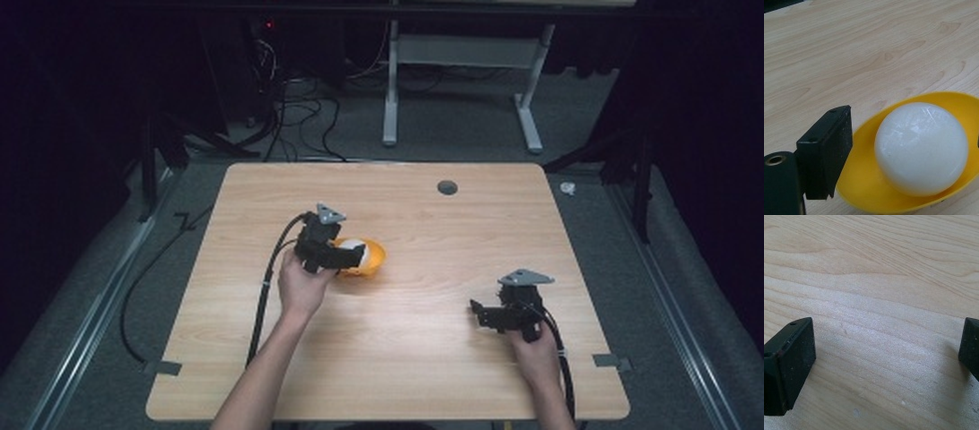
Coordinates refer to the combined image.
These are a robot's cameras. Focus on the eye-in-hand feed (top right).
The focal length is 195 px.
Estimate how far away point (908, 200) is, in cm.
13.4
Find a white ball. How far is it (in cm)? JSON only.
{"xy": [922, 147], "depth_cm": 12.6}
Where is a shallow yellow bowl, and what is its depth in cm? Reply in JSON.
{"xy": [956, 104], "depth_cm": 16.2}
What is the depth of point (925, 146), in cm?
12.6
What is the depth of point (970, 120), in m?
0.16
